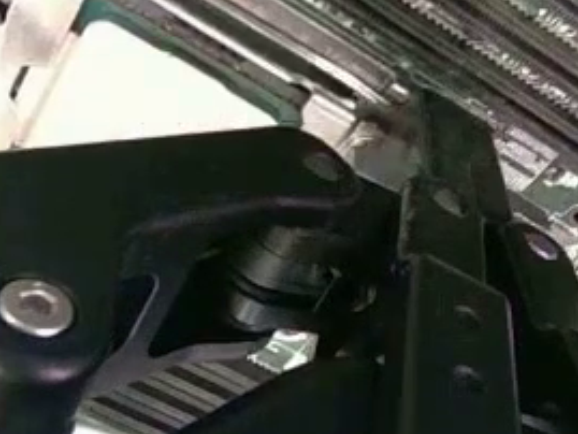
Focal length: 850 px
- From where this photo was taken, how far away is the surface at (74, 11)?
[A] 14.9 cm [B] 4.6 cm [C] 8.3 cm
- [A] 14.9 cm
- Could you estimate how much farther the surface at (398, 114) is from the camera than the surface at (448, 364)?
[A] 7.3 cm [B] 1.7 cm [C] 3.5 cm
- [A] 7.3 cm
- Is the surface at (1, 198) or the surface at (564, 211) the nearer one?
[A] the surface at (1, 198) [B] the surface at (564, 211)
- [A] the surface at (1, 198)
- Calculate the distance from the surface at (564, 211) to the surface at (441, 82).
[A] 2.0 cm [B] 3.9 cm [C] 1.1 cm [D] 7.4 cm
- [B] 3.9 cm
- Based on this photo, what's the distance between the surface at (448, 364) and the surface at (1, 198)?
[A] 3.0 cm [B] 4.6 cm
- [B] 4.6 cm
